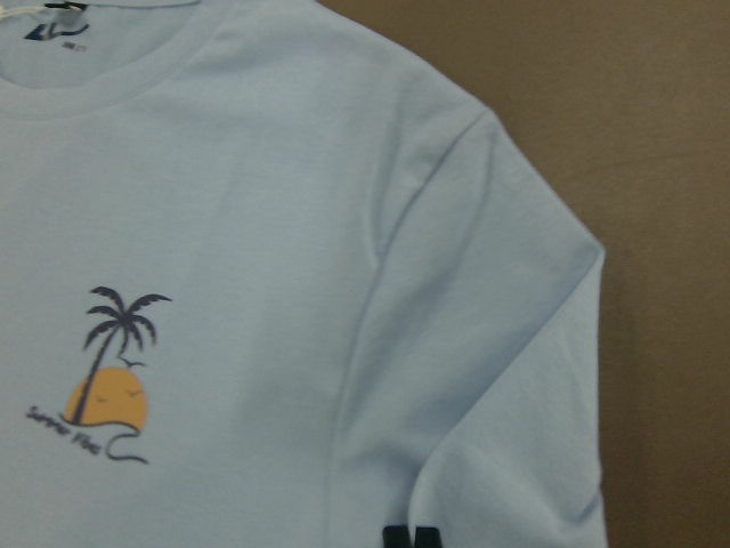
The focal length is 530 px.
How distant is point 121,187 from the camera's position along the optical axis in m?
0.25

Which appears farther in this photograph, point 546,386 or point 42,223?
point 42,223

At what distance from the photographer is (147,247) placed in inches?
9.32

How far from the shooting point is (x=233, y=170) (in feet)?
0.79

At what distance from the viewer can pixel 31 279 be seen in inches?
9.51

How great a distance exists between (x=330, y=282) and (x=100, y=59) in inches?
6.94

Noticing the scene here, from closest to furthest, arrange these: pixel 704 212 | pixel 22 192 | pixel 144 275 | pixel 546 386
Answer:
1. pixel 546 386
2. pixel 704 212
3. pixel 144 275
4. pixel 22 192

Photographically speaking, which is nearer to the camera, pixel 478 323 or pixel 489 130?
pixel 478 323

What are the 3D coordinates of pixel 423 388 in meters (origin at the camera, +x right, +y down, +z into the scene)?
(0.021, 0.043, 0.196)

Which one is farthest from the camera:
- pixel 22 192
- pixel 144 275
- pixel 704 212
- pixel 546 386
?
pixel 22 192

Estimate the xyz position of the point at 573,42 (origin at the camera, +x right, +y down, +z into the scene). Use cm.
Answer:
(9.1, -10.1, 23.3)

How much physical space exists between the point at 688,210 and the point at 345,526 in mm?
176

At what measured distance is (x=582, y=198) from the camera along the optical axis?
21.2 centimetres

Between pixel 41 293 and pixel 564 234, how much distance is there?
22.8 cm

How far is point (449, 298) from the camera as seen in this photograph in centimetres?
20.7

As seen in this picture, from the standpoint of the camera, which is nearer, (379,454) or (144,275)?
(379,454)

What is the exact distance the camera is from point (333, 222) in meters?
0.23

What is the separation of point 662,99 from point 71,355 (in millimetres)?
272

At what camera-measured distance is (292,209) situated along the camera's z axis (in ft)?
0.76

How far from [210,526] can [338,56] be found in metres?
0.21

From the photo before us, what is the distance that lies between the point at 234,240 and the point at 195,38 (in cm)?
11.3

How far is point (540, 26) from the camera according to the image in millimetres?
237

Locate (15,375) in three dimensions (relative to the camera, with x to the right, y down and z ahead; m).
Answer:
(-0.153, 0.045, 0.228)
